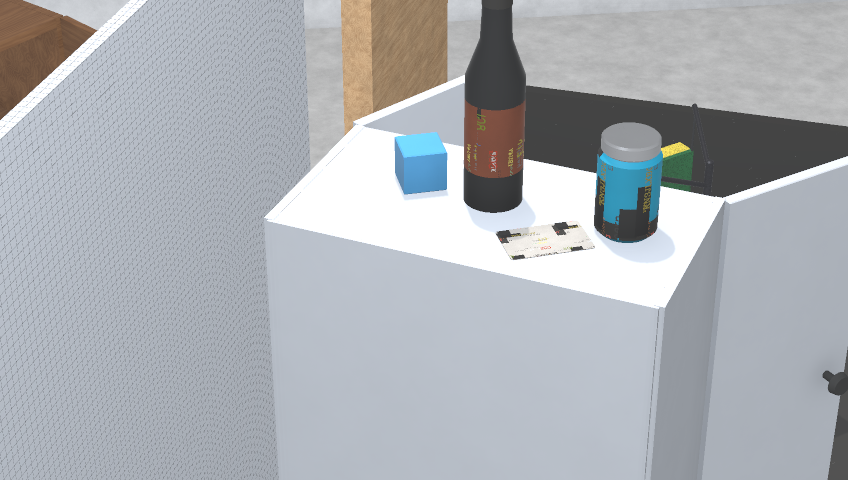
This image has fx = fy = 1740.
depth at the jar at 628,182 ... 1.7 m
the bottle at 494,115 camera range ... 1.7 m
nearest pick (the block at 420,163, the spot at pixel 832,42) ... the block at 420,163
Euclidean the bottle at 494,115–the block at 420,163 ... 0.1 m
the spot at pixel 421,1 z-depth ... 3.5 m
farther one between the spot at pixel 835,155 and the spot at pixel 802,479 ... the spot at pixel 835,155
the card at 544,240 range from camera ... 1.7 m
